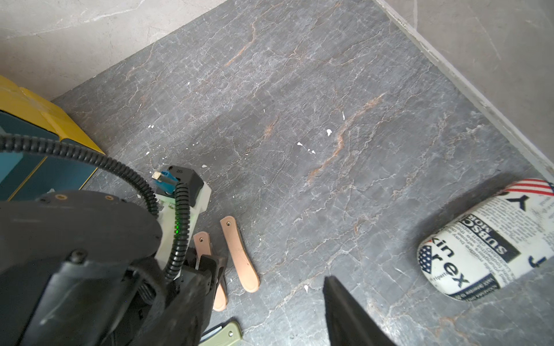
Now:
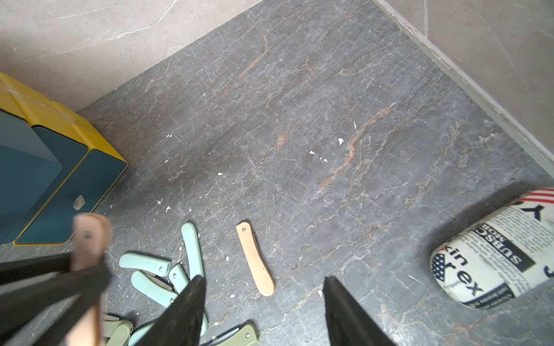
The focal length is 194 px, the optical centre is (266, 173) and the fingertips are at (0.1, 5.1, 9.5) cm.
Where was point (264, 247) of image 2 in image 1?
[249, 242]
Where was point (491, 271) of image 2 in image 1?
[477, 262]
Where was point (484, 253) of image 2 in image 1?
[470, 243]
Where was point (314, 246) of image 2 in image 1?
[301, 240]
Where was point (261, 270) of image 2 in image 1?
[246, 265]
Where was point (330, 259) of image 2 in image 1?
[317, 252]
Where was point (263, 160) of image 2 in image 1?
[250, 151]
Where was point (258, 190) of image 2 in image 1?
[243, 183]
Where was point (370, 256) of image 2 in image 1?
[357, 249]
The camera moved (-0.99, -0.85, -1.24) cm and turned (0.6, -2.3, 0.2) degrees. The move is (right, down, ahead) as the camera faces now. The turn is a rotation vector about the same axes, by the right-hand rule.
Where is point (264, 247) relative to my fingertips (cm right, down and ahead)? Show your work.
Same point in image 1: (249, 242)
Lens distortion: small
With the camera's turn undone = (249, 242) rotated by (-0.6, 2.3, -0.2) degrees = (257, 244)
Parallax in x = 257 - 264 = -7 px, too small to triangulate
Depth: about 28.8 cm
Right of the camera: about -0.4 cm
Down from the camera: about 10.3 cm
From the fingertips = (right, down, depth) - fingertips = (-0.4, 10.3, 28.8) - (0.1, 5.1, 9.5) = (-0.5, 5.2, 19.3) cm
If I closed now, would that point be between the fingertips? no
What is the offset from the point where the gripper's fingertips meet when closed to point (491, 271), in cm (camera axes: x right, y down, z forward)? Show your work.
Same point in image 1: (477, 262)
Lens distortion: small
With the camera's turn undone = (477, 262) rotated by (-0.6, 2.3, -0.2) degrees = (496, 268)
Parallax in x = 496 - 491 = 5 px, too small to triangulate
Depth: about 19.6 cm
Right of the camera: about 22.8 cm
Down from the camera: about 9.2 cm
From the fingertips = (right, down, depth) - fingertips = (22.8, 9.2, 19.6) - (0.1, 5.1, 9.5) = (22.7, 4.1, 10.1) cm
If I closed now, would that point be between the fingertips? no
